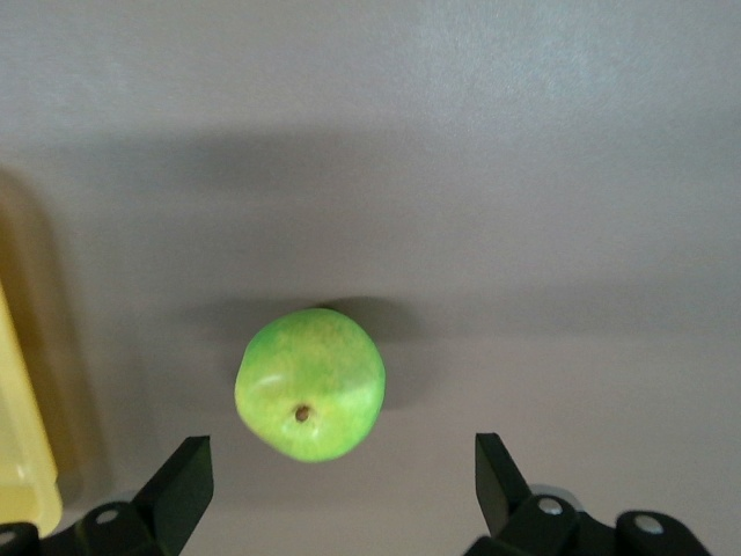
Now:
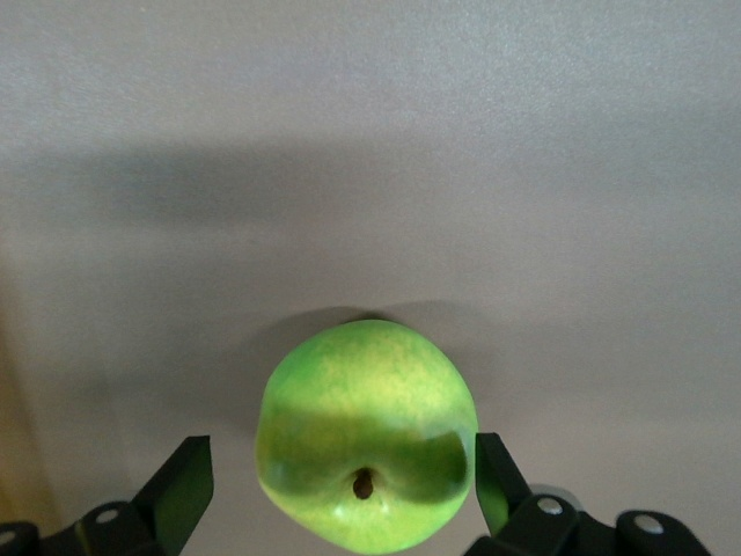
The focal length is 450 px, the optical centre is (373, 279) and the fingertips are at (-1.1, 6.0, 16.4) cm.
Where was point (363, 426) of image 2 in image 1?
[299, 375]
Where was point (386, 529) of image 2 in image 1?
[316, 443]
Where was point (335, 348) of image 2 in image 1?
[288, 325]
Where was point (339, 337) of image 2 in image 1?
[293, 318]
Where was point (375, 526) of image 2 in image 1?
[309, 441]
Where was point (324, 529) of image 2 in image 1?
[277, 442]
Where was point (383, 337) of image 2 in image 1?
[320, 320]
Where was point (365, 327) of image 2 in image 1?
[312, 312]
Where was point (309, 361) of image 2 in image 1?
[271, 334]
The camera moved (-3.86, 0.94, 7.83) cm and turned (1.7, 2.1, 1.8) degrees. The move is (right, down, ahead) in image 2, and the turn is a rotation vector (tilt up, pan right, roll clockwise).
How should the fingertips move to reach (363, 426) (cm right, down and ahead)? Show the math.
Match in image 1: (299, 375)
Lens distortion: small
Without the rotation = (299, 375) rotated by (-1.7, -2.1, -1.8) degrees = (285, 392)
Disparity in x = 285 - 363 = -78 px
Pixels from centre = 285 - 373 = -88 px
Depth = (focal length * move right - pixels from centre * move ahead) / disparity = (450 * (-3.86) - (-88) * 7.83) / (-78) = (-1737 - (-689.04)) / (-78) = -1047.96 / (-78) = 13.4 cm
Right of the camera = (x - centre x) * depth / focal length = (363 - 373) * 13.4 / 450 = -0.3 cm
Down from the camera = (y - centre y) * depth / focal length = (426 - 279) * 13.4 / 450 = 4.4 cm
Offset = (right, down, depth) - fingertips = (-0.3, 4.4, 13.4) - (-1.1, 6.0, 16.4) = (0.8, -1.6, -3.0) cm
Is that point where the fingertips would close? no
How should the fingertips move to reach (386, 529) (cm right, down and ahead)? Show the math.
Match in image 1: (316, 443)
Lens distortion: small
Without the rotation = (316, 443) rotated by (-1.7, -2.1, -1.8) degrees = (304, 461)
Disparity in x = 304 - 386 = -82 px
Pixels from centre = 304 - 373 = -69 px
Depth = (focal length * move right - pixels from centre * move ahead) / disparity = (450 * (-3.86) - (-69) * 7.83) / (-82) = (-1737 - (-540.27)) / (-82) = -1196.73 / (-82) = 14.6 cm
Right of the camera = (x - centre x) * depth / focal length = (386 - 373) * 14.6 / 450 = 0.4 cm
Down from the camera = (y - centre y) * depth / focal length = (529 - 279) * 14.6 / 450 = 8.1 cm
Offset = (right, down, depth) - fingertips = (0.4, 8.1, 14.6) - (-1.1, 6.0, 16.4) = (1.5, 2.1, -1.8) cm
Is that point where the fingertips would close? no
